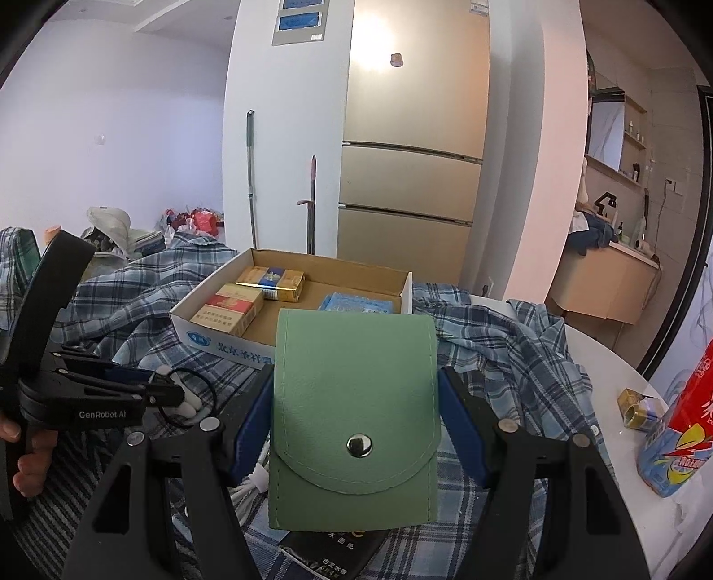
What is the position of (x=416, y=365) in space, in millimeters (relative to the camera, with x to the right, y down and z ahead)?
(25, 32, 110)

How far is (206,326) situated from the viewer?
0.228 m

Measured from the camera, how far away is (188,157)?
2.417 meters

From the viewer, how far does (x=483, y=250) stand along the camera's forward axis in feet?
4.866

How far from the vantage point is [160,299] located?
0.930 feet

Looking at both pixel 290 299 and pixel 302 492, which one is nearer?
pixel 302 492

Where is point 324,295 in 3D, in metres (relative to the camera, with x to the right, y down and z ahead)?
(-0.042, 0.008, 0.360)

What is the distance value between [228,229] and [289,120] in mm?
840

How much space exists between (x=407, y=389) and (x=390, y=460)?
30 millimetres

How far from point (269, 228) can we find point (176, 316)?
60.66 inches

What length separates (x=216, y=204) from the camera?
3053 millimetres

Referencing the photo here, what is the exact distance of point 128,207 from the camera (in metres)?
1.876

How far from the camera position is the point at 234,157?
148.1 centimetres

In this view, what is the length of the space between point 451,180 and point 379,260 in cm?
42.1

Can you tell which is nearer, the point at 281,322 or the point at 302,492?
the point at 302,492

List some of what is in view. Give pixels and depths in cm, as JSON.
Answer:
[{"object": "fridge", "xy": [411, 146], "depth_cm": 87.2}, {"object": "green pouch", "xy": [355, 420], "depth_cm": 9.7}]

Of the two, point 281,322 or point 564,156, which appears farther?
point 564,156

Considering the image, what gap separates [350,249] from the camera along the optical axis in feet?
3.603
